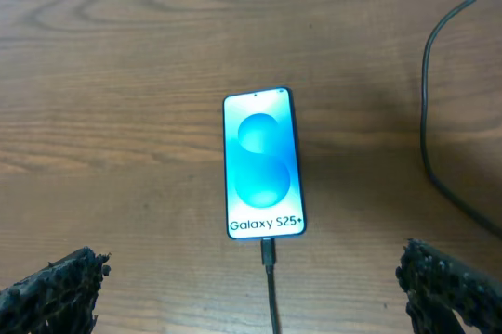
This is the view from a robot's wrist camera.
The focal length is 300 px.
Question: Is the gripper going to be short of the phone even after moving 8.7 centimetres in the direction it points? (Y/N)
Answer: Y.

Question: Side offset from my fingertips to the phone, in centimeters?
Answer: Roughly 1.8 centimetres right for the phone.

